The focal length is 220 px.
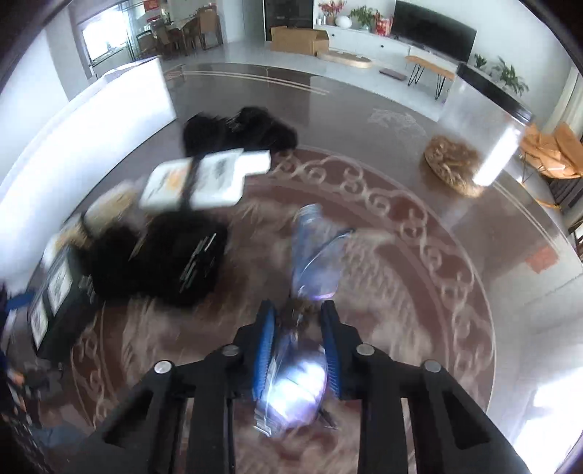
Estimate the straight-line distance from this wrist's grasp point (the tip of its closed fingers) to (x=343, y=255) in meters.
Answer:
0.044

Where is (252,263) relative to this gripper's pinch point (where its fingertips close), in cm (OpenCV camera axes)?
(-2.7, -2.9, 0.6)

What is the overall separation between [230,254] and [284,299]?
45 millimetres

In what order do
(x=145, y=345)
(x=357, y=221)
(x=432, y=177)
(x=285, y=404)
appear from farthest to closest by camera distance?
(x=432, y=177) > (x=357, y=221) > (x=145, y=345) > (x=285, y=404)

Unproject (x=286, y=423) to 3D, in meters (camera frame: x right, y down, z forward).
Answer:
(-0.004, 0.083, 0.085)

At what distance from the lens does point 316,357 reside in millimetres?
102

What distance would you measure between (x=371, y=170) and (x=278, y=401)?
0.584ft

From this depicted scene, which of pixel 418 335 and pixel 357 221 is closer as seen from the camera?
pixel 418 335

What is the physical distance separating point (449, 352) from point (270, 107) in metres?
0.293

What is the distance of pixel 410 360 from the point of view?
0.105m

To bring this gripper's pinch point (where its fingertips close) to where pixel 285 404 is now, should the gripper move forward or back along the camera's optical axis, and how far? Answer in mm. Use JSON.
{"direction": "back", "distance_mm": 43}

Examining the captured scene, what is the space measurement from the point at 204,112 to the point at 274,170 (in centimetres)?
16.5

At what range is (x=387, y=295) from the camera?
0.124 meters

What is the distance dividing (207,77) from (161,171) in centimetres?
32.0

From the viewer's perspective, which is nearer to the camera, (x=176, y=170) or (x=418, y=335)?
(x=418, y=335)

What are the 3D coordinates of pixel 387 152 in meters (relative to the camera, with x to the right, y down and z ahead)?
(0.088, -0.093, 0.186)

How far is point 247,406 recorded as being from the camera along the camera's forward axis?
0.314 ft

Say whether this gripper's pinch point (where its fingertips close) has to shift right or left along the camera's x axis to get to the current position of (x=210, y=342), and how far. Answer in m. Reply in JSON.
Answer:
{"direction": "left", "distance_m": 0.049}

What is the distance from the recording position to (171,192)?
143mm

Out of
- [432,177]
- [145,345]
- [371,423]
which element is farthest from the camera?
[432,177]

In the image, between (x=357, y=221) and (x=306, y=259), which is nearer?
(x=306, y=259)

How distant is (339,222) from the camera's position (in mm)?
148

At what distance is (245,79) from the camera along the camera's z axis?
0.942ft

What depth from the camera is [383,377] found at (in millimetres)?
62

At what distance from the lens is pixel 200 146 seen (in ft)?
0.492

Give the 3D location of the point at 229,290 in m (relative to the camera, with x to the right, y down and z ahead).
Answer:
(-0.039, 0.024, 0.127)

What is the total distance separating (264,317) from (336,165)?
0.136m
